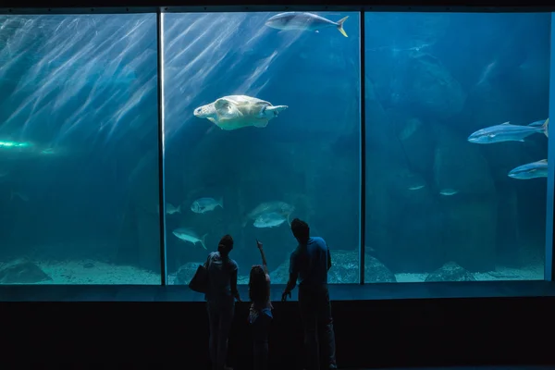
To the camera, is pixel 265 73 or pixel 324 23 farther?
pixel 265 73

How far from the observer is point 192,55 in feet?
37.4

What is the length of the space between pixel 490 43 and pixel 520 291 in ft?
44.3

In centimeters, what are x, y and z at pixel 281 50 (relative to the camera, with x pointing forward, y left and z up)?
(1302, -14, 440)

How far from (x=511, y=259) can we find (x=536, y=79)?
6104 millimetres

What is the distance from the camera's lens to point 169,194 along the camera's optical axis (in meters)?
12.7

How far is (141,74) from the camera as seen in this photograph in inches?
468

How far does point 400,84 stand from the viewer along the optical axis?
522 inches

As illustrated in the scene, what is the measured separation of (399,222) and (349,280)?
4.96 metres

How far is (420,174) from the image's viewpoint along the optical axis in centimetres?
1227

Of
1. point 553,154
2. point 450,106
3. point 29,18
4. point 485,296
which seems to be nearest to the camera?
point 485,296

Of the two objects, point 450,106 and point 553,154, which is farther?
point 450,106

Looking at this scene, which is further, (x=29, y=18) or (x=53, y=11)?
(x=29, y=18)

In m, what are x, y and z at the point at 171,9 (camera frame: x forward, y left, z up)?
(4.48, 1.19, 1.98)

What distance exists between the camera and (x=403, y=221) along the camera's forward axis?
12930 mm

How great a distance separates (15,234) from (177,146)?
11.3m

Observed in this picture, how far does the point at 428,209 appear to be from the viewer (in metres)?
13.3

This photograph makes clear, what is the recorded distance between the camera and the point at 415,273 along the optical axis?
13.2 meters

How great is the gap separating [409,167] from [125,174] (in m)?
10.9

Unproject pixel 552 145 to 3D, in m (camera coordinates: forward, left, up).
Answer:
(5.35, -3.70, 0.53)

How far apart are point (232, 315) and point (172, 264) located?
10.1m

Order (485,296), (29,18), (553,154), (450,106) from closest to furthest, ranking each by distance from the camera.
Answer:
(485,296) < (553,154) < (29,18) < (450,106)

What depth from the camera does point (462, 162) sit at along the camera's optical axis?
12.3 meters
